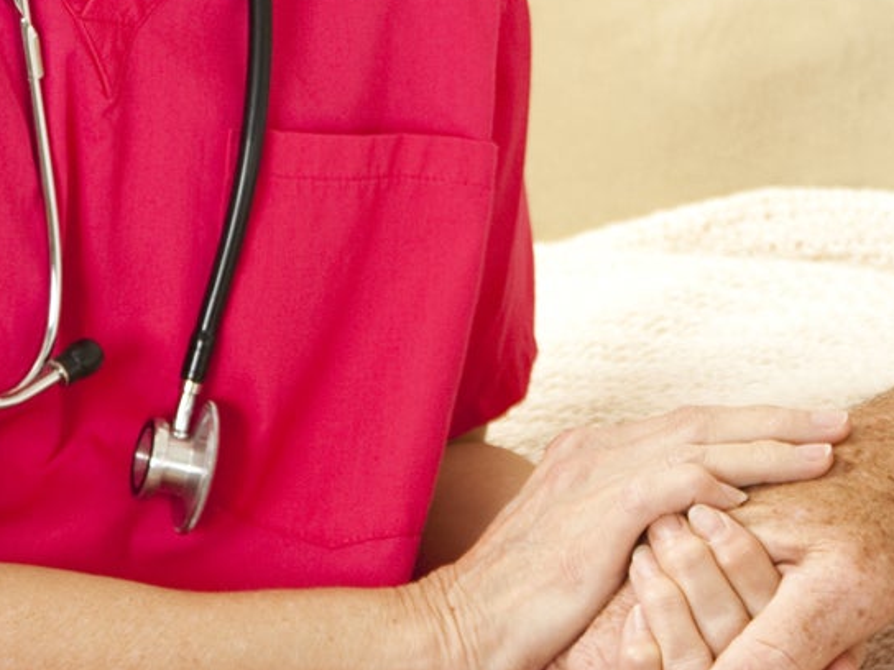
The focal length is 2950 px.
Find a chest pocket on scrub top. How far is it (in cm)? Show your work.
Location: (352, 330)
Endpoints: (304, 539), (395, 137)
Span in the image = √((395 − 304)² + (539 − 137)²) = 412 px
Real span ≈ 17.4 cm
Distance = focal length × real span / span in the image = 2950 × 17.4 / 412 = 124.6 cm
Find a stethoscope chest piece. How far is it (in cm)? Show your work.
Location: (178, 463)
Endpoints: (171, 523), (201, 403)
Span in the image = √((201 − 171)² + (523 − 403)²) = 124 px
Real span ≈ 4.9 cm
Distance = focal length × real span / span in the image = 2950 × 4.9 / 124 = 116.6 cm
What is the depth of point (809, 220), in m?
1.623
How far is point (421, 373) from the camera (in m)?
1.263
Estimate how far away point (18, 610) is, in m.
1.121
